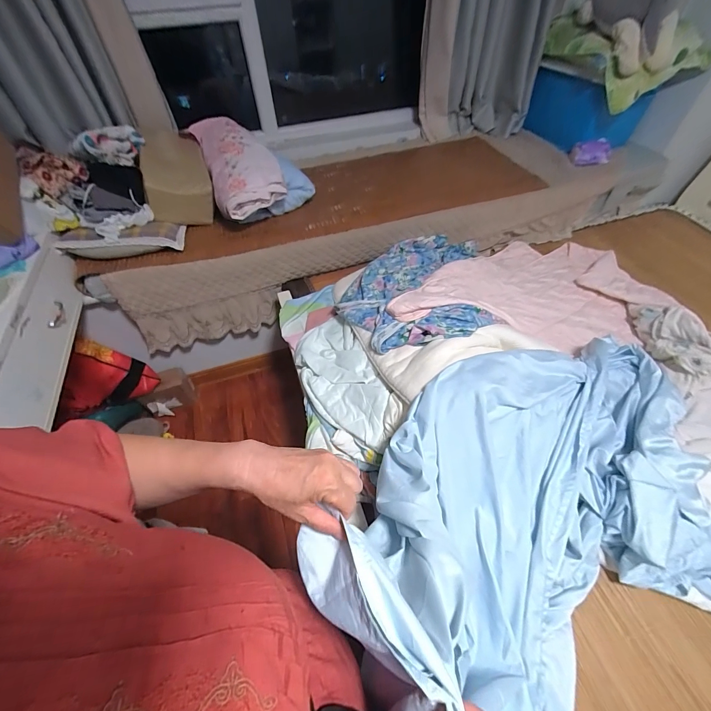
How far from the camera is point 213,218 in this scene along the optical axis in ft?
3.966

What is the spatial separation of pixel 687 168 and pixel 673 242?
427 mm

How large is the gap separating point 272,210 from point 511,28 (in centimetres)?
129.9

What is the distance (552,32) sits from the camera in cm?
145.2

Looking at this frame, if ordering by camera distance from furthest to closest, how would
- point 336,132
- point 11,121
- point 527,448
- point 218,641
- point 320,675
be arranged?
point 336,132 > point 11,121 > point 527,448 > point 320,675 > point 218,641

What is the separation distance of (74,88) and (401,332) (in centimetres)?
140.2

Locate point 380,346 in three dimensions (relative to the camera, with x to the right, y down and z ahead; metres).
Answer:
(0.066, -0.023, 0.880)

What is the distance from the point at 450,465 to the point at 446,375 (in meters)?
0.198

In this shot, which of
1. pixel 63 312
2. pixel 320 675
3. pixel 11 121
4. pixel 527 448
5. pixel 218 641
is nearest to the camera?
pixel 218 641

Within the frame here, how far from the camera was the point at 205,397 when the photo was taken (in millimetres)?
1625

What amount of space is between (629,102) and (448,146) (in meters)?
0.703

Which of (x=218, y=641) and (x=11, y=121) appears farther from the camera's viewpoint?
(x=11, y=121)

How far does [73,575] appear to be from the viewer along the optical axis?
0.603 feet

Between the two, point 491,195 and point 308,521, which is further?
point 491,195

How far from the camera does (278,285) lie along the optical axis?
1281 mm

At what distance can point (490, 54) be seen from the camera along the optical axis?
1457 mm

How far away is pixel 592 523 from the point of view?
0.721 m

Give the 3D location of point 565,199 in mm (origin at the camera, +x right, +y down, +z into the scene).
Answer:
(886, -658, 1403)

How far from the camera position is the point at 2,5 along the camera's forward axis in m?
1.002

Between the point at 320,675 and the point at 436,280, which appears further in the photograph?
the point at 436,280

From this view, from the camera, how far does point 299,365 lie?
992mm

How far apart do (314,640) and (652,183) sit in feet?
7.223

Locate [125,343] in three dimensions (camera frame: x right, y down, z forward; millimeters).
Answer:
(-872, -47, 1261)
